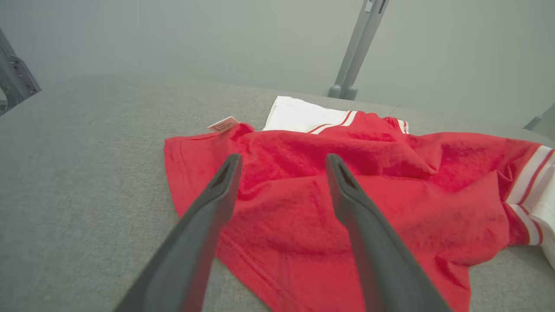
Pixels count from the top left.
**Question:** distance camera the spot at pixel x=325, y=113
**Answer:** approximately 30.7 centimeters

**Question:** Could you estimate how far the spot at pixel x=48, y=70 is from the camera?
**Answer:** approximately 56.4 centimeters

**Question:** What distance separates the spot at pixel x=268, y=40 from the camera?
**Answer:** approximately 54.2 centimeters

